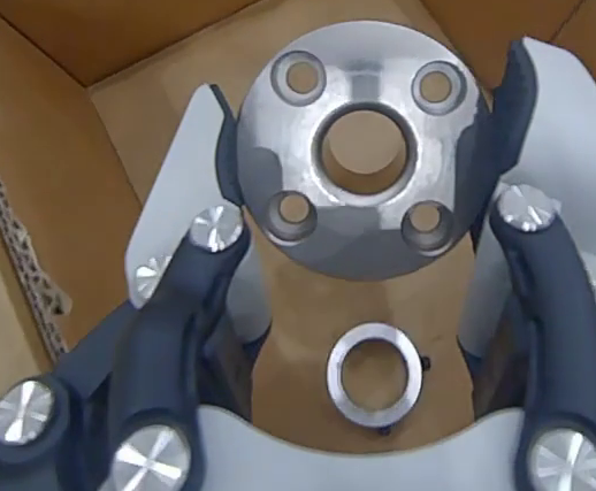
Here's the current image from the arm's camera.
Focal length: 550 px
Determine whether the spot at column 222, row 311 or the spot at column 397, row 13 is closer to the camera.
spot at column 222, row 311
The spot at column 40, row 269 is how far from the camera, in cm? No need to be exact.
19
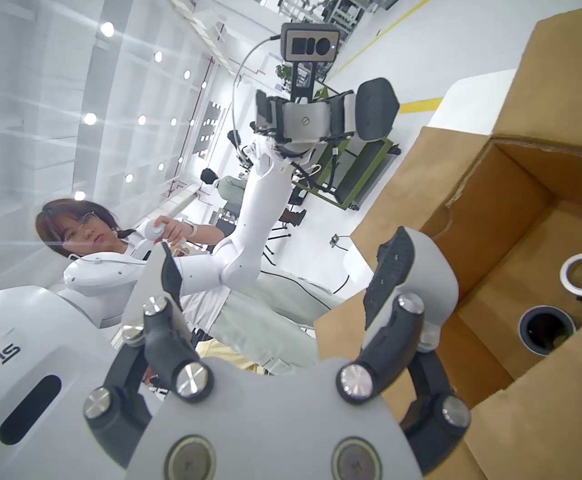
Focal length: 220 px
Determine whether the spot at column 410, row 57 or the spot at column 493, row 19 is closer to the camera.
spot at column 493, row 19
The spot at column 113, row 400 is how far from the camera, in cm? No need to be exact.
6
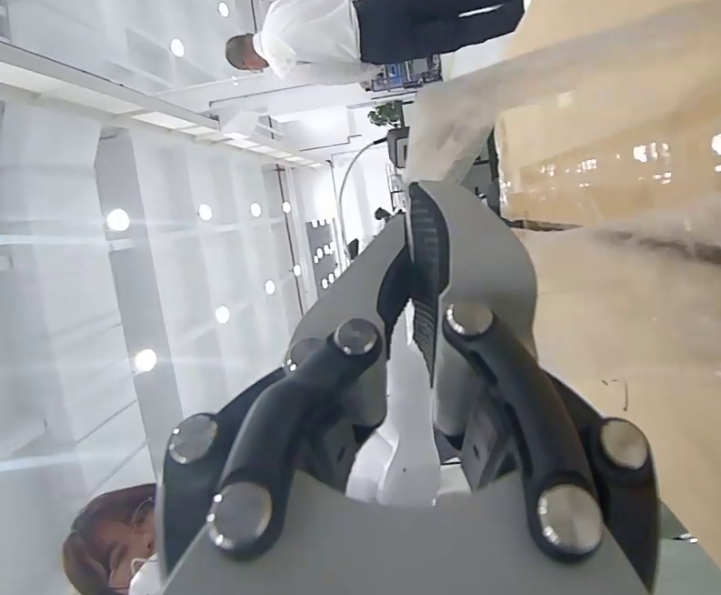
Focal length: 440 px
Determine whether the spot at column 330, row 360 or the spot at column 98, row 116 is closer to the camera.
spot at column 330, row 360
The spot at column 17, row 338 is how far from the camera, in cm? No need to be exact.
381
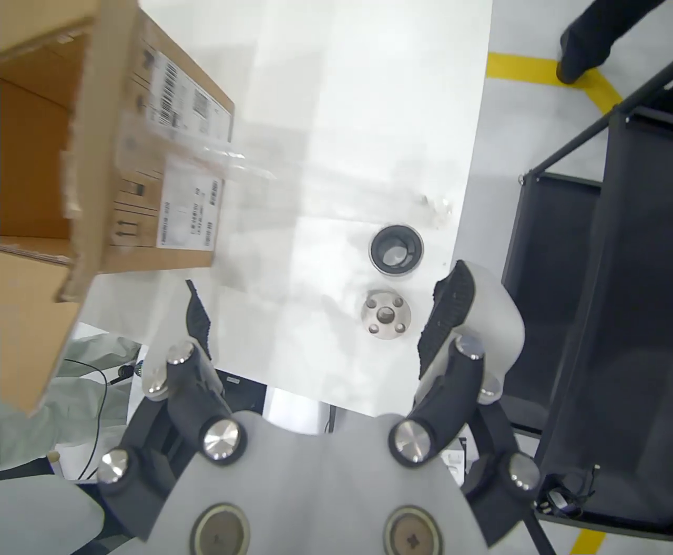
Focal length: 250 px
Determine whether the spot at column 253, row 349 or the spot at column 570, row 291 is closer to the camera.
spot at column 253, row 349
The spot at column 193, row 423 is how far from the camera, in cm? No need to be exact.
6
